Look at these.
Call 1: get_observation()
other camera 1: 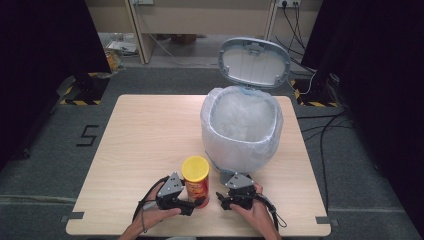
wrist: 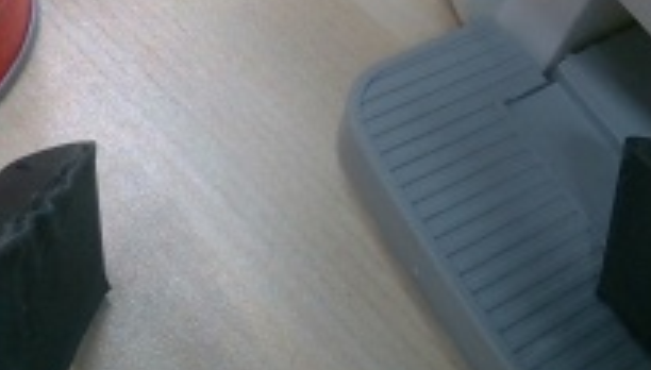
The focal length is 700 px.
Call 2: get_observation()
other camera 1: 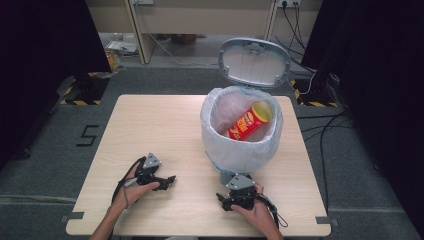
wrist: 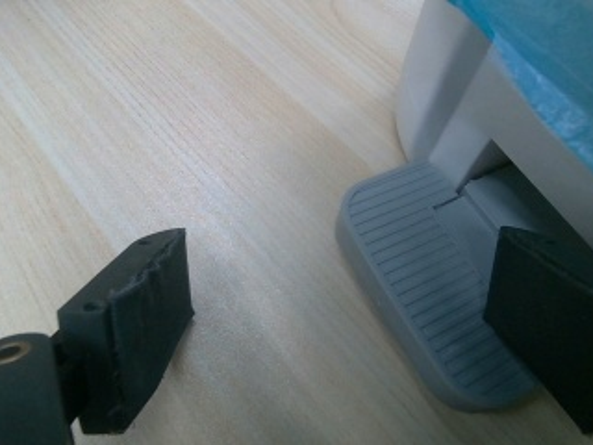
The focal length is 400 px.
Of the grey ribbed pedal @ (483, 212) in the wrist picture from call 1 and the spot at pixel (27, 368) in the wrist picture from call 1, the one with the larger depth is the grey ribbed pedal @ (483, 212) in the wrist picture from call 1.
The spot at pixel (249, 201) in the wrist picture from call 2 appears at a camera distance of 12.7 cm.
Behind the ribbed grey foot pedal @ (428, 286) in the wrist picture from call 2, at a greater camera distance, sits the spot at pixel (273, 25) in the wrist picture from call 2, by 6.8 cm.
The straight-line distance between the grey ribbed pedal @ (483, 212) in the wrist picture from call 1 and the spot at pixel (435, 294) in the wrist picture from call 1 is 1.5 cm.
